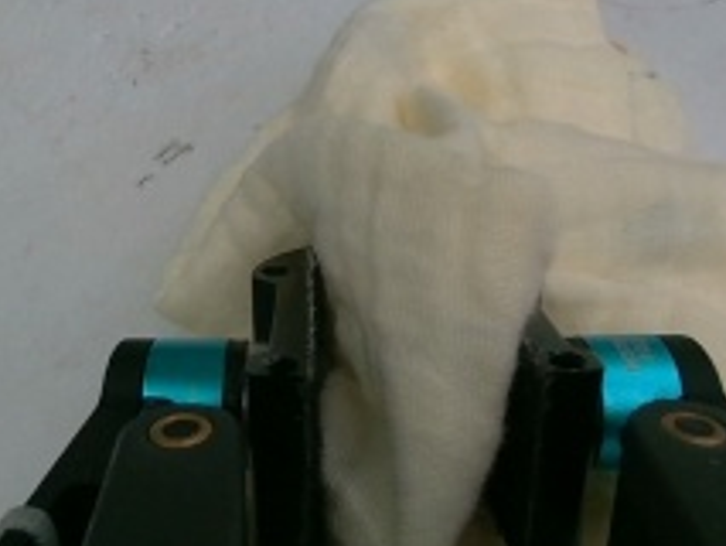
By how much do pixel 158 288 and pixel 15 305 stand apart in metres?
0.032

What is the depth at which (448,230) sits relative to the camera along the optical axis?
0.283ft

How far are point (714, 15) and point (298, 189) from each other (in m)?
0.127

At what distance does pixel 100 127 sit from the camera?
17.7cm

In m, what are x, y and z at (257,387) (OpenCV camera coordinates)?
(-0.011, 0.012, 0.078)

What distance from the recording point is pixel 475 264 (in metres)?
0.085

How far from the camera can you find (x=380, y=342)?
0.285 ft

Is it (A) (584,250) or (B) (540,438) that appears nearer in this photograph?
(B) (540,438)

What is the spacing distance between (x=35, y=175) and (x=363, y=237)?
11.4cm

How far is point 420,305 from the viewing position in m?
0.086

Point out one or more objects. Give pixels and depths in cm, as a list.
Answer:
- cloth [478, 216]: 8.6 cm

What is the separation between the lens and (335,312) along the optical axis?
0.093 meters

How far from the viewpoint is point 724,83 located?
16.5 cm

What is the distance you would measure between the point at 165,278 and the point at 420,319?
3.20 inches

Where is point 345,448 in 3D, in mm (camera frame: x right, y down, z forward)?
(-2, 21, 89)

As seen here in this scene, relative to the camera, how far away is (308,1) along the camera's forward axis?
0.628 feet

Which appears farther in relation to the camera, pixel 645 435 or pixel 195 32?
pixel 195 32
